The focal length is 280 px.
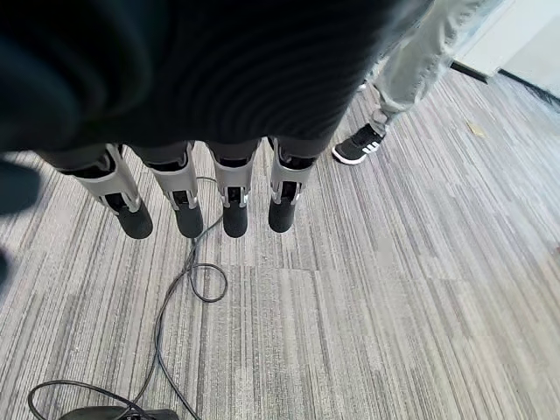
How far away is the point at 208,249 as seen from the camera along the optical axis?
0.60 meters

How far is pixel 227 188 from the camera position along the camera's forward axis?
0.13 metres

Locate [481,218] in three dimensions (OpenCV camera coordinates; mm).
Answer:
(717, -22, 906)

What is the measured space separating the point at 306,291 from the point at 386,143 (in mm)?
659

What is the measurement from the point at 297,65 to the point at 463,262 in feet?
3.08

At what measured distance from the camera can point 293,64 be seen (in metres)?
0.06

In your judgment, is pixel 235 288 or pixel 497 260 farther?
pixel 497 260

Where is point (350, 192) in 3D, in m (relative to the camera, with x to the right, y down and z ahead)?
(0.253, -0.095, 0.815)

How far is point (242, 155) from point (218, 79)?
0.134 ft

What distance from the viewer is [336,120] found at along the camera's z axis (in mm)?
78

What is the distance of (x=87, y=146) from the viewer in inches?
2.84

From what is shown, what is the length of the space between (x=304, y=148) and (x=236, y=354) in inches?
19.56

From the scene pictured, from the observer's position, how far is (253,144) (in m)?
0.09

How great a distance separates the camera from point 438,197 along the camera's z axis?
903 millimetres

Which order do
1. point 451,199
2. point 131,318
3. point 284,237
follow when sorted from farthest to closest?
point 451,199 > point 284,237 > point 131,318

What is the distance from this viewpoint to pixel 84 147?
7.1 centimetres

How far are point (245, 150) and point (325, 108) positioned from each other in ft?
0.11

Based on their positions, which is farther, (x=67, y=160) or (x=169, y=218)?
(x=169, y=218)

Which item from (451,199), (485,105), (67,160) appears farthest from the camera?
(485,105)

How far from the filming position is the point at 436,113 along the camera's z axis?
1.18 meters

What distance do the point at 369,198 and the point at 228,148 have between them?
0.81m

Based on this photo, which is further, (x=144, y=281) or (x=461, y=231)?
(x=461, y=231)

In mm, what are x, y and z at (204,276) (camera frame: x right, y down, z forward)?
(-126, 106, 566)
